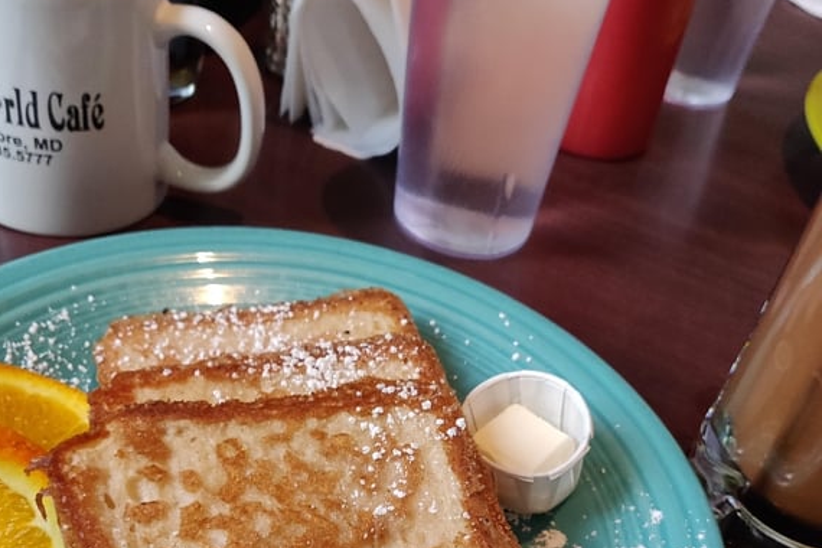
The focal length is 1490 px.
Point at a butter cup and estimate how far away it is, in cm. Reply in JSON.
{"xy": [548, 410], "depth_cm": 43.3}
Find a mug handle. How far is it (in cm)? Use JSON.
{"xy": [242, 87], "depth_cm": 47.4}
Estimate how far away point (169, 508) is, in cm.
39.3
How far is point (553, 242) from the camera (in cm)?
53.8
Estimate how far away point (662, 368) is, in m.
0.48
